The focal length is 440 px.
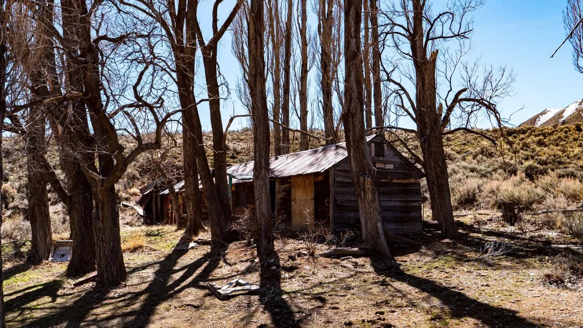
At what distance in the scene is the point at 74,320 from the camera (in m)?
6.97

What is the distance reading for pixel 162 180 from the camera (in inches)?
924

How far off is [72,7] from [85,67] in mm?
1544

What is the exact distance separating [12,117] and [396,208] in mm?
10674

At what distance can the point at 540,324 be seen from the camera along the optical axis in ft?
16.6

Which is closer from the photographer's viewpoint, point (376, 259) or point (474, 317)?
point (474, 317)

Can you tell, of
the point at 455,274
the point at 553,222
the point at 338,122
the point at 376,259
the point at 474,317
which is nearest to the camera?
the point at 474,317

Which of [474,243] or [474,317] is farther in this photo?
[474,243]

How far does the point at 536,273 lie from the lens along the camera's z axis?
7410mm

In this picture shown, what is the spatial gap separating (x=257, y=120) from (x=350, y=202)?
383cm

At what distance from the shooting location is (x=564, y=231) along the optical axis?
11.3 meters

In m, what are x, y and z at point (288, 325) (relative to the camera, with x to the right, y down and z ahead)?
(-0.03, 2.22, 6.05)

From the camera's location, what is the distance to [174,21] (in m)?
13.7

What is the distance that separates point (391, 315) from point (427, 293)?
3.71 feet

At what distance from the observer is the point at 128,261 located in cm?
1154

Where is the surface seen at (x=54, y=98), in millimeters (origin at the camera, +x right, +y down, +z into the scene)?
(-3861, -1067, 7199)

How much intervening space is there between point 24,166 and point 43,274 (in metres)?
2.79

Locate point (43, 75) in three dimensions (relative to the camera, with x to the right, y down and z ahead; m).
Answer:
(-4.57, -1.62, 8.12)

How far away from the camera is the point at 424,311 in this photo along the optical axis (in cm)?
605

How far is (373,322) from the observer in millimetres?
5832

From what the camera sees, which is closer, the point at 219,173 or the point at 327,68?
the point at 219,173

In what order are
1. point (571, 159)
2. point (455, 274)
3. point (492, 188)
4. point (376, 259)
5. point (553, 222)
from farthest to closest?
1. point (571, 159)
2. point (492, 188)
3. point (553, 222)
4. point (376, 259)
5. point (455, 274)

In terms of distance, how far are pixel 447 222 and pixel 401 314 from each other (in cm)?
668
